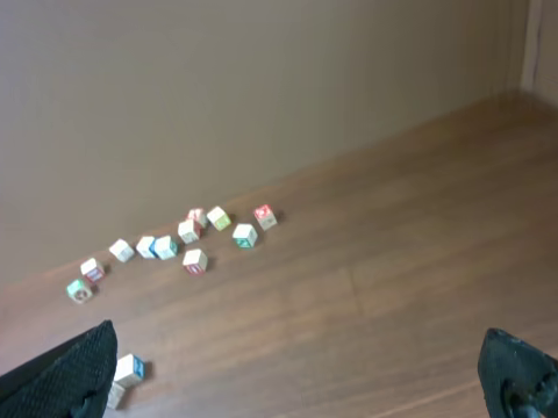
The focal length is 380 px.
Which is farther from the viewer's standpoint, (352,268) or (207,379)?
(352,268)

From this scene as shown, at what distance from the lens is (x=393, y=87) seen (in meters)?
0.721

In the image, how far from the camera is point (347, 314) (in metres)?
0.521

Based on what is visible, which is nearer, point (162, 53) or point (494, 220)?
point (494, 220)

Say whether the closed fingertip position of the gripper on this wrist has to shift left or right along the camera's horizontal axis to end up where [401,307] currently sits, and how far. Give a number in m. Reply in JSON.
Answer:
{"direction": "right", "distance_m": 0.161}

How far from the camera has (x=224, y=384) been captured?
51.0 centimetres

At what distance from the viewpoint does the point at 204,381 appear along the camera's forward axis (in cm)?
52.4

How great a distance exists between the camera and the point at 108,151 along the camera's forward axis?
28.23 inches

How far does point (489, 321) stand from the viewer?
0.445 m

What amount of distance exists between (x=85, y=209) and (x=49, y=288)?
186 mm

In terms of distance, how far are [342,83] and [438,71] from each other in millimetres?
194

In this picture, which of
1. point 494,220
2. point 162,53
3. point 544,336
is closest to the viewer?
point 544,336

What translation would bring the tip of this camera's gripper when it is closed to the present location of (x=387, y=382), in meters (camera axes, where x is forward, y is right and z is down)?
(0.342, 0.124, 0.170)

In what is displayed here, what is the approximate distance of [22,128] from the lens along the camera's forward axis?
668 millimetres

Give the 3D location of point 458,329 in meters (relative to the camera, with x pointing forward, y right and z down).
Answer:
(0.451, 0.221, 0.148)

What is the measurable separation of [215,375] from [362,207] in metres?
0.356

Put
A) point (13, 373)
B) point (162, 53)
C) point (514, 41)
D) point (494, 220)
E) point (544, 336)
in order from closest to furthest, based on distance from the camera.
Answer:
point (13, 373), point (544, 336), point (494, 220), point (162, 53), point (514, 41)

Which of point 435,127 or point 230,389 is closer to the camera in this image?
point 230,389

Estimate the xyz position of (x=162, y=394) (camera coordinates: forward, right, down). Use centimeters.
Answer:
(53.3, -16.3, 25.9)

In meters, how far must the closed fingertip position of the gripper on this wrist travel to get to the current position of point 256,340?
0.474

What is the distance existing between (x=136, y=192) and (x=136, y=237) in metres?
0.111

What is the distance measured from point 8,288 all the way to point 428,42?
1016mm

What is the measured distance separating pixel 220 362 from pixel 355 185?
15.16 inches

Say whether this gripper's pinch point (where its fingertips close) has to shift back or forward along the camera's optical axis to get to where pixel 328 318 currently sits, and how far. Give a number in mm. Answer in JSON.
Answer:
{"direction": "forward", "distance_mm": 430}

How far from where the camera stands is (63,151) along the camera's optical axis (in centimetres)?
70.4

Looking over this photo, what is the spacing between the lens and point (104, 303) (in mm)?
713

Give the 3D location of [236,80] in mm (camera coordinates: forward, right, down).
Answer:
(670, -74, -227)
